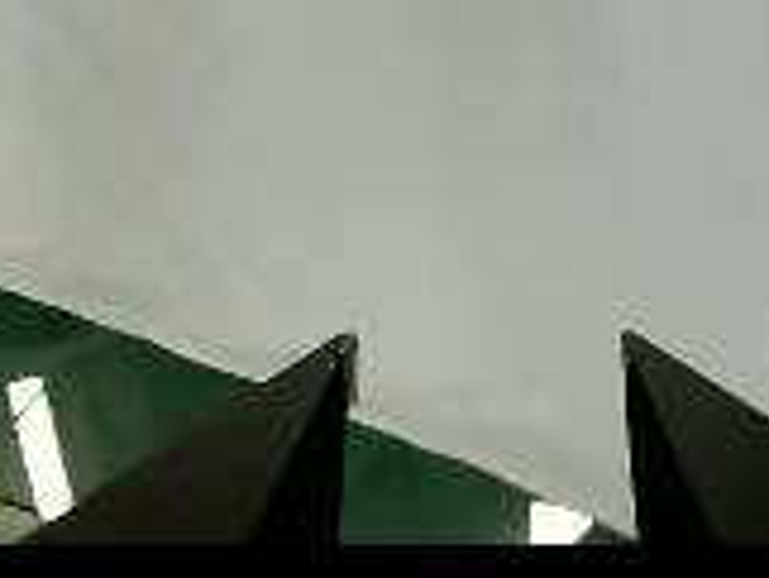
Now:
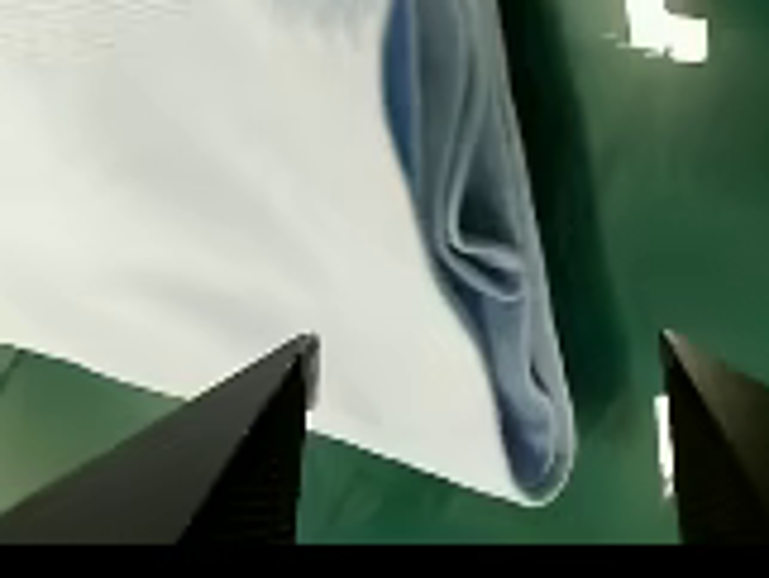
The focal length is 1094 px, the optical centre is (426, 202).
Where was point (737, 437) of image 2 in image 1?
on the gripper
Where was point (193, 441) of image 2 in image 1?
on the gripper
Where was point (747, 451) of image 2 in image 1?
on the gripper
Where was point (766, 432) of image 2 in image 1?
on the gripper
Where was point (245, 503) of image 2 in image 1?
on the gripper
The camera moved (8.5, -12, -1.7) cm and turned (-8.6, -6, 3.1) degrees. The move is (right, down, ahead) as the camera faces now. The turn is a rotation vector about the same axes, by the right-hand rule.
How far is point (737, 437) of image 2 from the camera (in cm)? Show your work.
Match in image 1: it moves with the camera, so can't triangulate
Depth by eye ≈ 13.8 cm
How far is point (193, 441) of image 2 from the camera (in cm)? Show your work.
Match in image 1: it moves with the camera, so can't triangulate
Depth by eye ≈ 12.7 cm
